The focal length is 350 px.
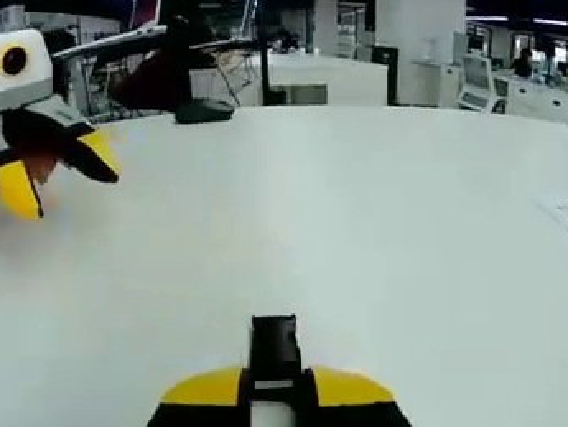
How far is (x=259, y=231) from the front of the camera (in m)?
0.240

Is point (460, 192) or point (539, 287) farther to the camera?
point (460, 192)

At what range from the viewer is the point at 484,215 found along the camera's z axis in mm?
254

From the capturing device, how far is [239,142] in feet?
1.454

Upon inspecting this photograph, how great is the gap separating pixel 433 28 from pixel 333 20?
6.748ft

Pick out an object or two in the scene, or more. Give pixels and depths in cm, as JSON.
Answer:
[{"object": "desk", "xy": [463, 272], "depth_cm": 18.9}]

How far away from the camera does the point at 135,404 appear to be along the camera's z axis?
117 millimetres

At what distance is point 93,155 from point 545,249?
13.11 inches

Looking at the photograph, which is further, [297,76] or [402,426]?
[297,76]

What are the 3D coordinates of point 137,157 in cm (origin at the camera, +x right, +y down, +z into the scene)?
(-18.5, -7.2, 41.0)

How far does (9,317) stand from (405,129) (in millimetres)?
529

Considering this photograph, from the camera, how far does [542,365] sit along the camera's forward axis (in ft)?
0.394

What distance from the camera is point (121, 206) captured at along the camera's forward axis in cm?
28.2

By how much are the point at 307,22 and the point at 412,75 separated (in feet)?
7.608

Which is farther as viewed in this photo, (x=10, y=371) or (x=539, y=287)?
(x=539, y=287)

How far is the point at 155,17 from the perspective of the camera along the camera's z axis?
66.9 cm

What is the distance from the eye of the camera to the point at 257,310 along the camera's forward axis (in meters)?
0.170

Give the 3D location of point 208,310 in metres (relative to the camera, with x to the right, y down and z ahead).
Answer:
(-0.038, 0.049, 0.170)
